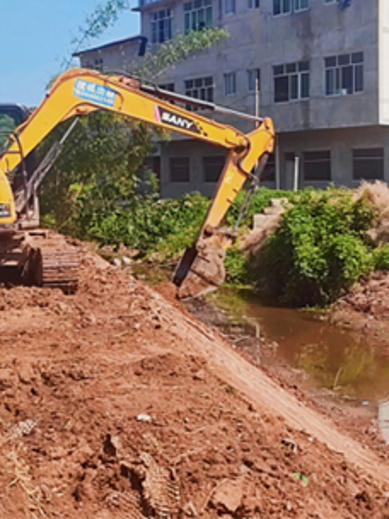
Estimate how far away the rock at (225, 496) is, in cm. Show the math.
Edge pixels: (227, 479), (227, 513)
Real size ≈ 22.0 cm
Size in the image = 513 - 479 = 34 px
Focal length ≈ 870 px
Distance from the camera = focal length · real size / size in the image = 870 · 22.0 / 34 = 562.9 cm
